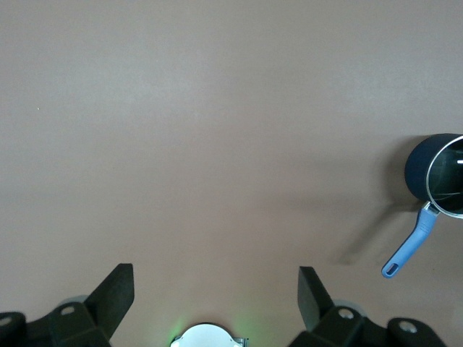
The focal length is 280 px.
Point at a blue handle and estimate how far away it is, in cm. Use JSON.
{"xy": [428, 213], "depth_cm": 56.7}
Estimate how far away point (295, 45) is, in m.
0.58
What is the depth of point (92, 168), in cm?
63.9
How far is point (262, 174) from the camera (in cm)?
63.6
